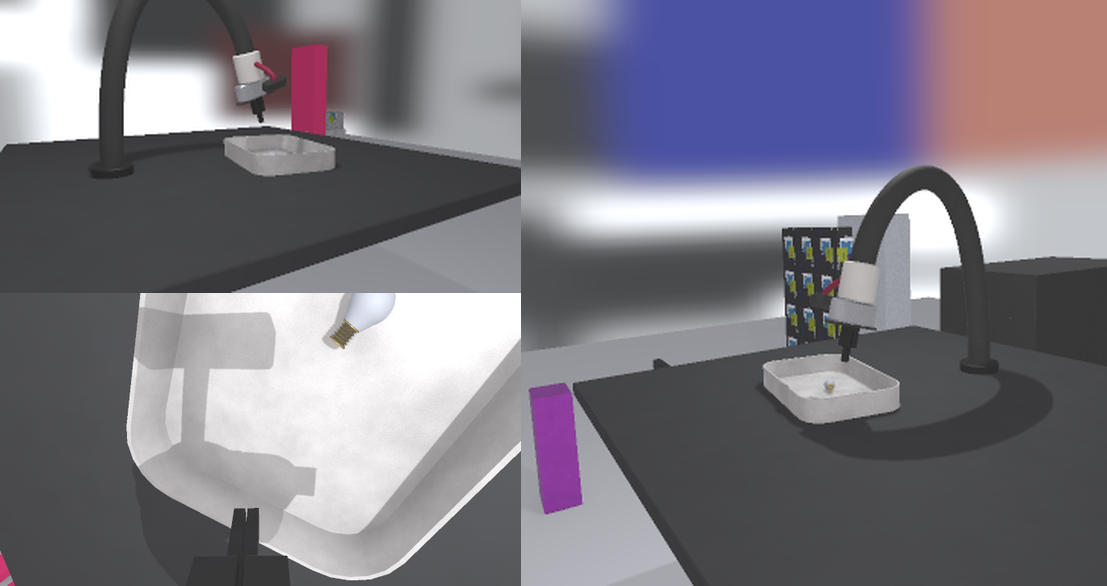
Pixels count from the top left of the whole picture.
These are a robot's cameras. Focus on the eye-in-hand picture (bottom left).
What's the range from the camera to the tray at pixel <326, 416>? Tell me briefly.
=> The z-distance from the camera to the tray at pixel <326, 416> is 18.2 cm.
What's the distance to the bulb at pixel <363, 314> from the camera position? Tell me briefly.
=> The z-distance from the camera to the bulb at pixel <363, 314> is 13.4 cm.
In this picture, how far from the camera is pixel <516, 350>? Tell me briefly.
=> Pixel <516, 350> appears at a camera distance of 13.9 cm.
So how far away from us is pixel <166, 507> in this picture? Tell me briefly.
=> Pixel <166, 507> has a depth from the camera of 27.2 cm.
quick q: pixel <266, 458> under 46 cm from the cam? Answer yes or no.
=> Yes.
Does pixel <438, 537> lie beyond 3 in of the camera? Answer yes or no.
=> Yes.
